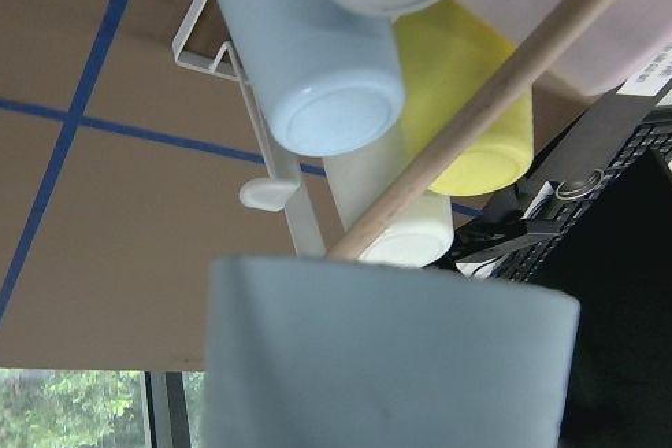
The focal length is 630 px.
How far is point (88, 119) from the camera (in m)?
0.437
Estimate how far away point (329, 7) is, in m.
0.236
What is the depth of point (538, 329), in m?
0.103
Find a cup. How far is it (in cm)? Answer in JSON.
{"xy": [383, 403], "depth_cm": 9.5}
